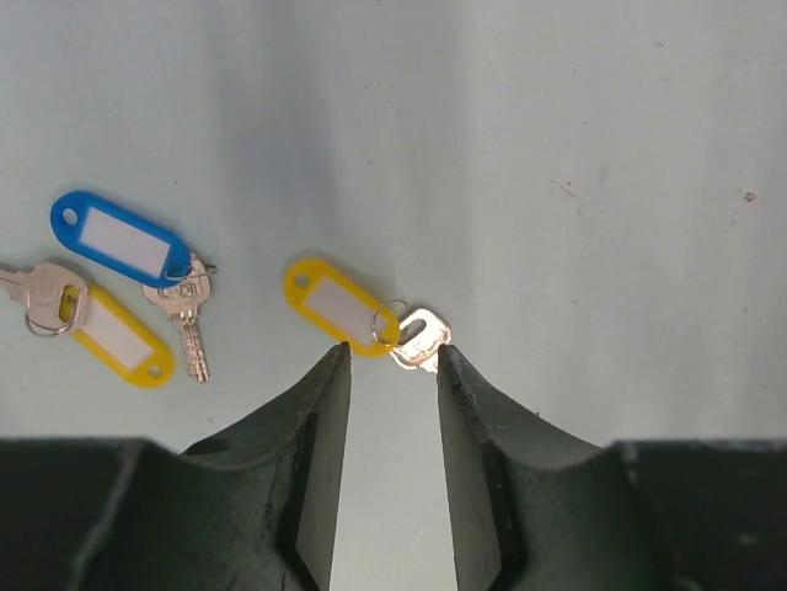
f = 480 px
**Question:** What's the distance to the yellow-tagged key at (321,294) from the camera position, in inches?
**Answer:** approximately 7.2 inches

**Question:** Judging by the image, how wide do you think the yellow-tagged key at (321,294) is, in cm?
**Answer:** approximately 2.2 centimetres

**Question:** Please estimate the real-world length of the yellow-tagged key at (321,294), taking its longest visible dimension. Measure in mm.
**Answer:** approximately 51 millimetres

